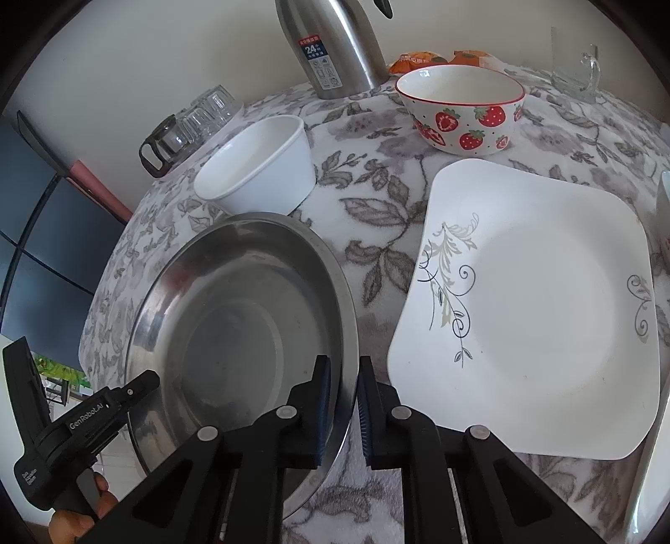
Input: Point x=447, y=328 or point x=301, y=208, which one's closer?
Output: point x=447, y=328
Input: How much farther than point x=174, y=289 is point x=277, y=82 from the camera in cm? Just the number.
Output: 21.5
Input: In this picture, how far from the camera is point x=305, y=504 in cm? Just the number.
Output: 11.7
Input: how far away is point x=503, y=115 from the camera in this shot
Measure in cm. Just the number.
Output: 12.3
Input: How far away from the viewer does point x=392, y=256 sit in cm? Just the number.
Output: 16.6
